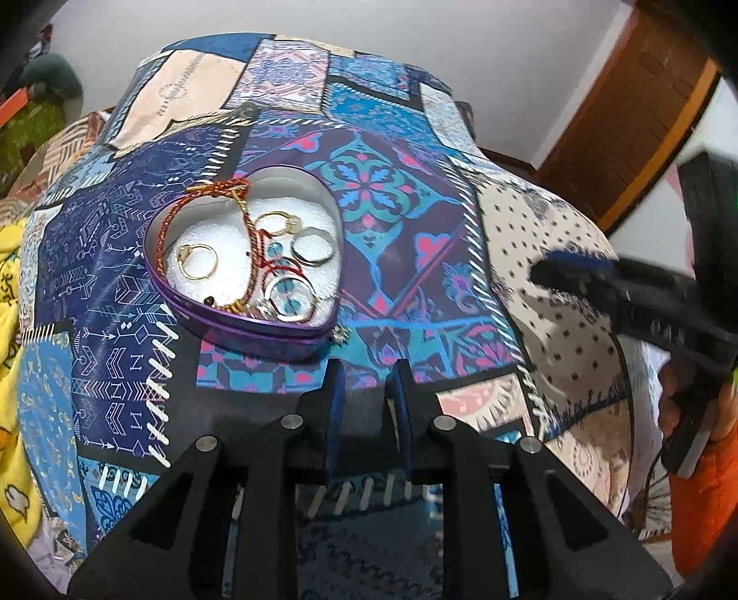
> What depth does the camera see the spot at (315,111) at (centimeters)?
39 cm
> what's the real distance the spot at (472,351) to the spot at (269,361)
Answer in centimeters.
11 cm
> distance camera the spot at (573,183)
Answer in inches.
58 in
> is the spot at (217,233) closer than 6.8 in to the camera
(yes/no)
Yes
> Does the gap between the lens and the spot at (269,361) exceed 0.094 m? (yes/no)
Yes
